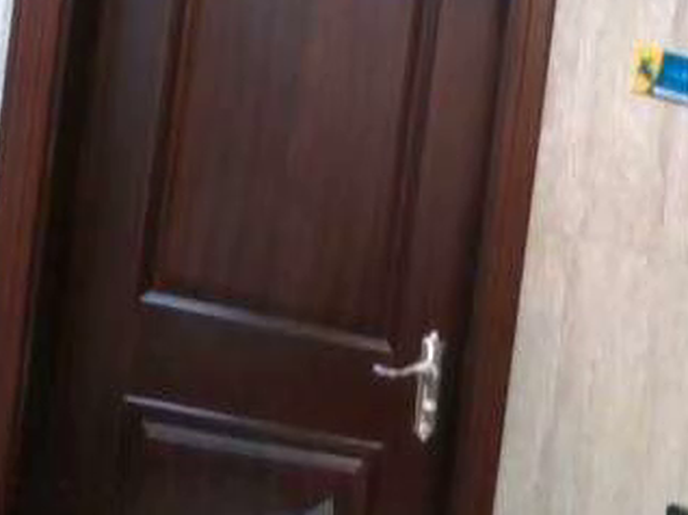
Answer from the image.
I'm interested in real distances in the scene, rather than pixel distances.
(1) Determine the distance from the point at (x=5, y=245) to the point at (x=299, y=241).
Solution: Roughly 0.44 metres.
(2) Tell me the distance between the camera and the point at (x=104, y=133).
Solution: Somewhere near 1.26 metres.
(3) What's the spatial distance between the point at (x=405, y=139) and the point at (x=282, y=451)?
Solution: About 0.46 metres apart.
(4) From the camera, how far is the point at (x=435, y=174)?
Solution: I'd say 1.25 metres.
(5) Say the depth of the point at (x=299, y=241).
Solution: It's roughly 1.26 metres from the lens.
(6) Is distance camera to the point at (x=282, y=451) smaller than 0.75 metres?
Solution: No
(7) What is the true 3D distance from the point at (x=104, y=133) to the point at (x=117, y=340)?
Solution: roughly 0.26 metres
